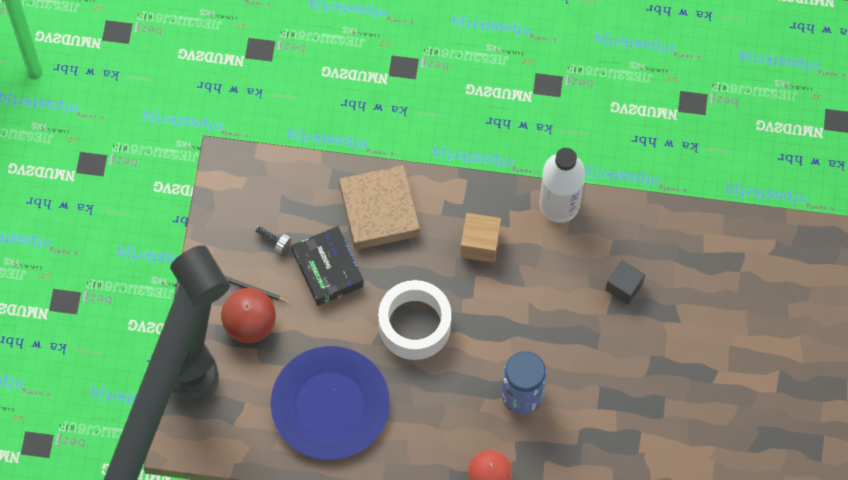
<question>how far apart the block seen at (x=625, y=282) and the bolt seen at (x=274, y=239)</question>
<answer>Measured point to point, the block seen at (x=625, y=282) and the bolt seen at (x=274, y=239) are 0.51 m apart.</answer>
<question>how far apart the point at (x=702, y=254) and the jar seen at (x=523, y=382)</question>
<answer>Measured point to point, the point at (x=702, y=254) and the jar seen at (x=523, y=382) are 0.37 m apart.</answer>
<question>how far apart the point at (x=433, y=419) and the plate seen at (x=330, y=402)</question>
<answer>Measured point to point, the point at (x=433, y=419) and the plate seen at (x=330, y=402) are 0.15 m apart.</answer>
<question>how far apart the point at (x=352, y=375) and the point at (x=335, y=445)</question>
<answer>Measured point to point, the point at (x=352, y=375) and the point at (x=335, y=445) are 0.11 m apart.</answer>
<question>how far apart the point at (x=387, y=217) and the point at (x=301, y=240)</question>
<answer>Measured point to point, the point at (x=387, y=217) and the point at (x=301, y=240) are 0.13 m apart.</answer>
